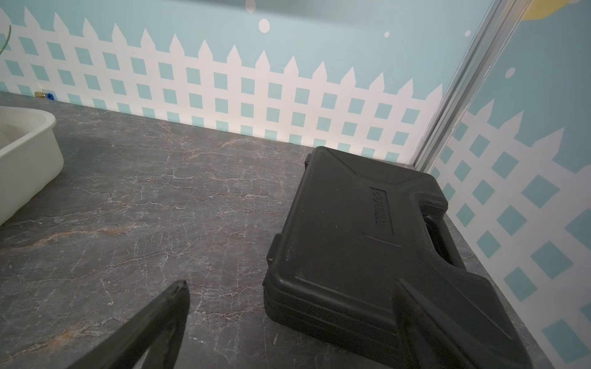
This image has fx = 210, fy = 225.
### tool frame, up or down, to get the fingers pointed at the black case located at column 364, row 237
Down.

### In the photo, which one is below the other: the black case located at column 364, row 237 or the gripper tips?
The gripper tips.

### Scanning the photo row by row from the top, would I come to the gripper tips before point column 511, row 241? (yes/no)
No.

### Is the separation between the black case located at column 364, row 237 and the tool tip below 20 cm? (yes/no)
Yes.

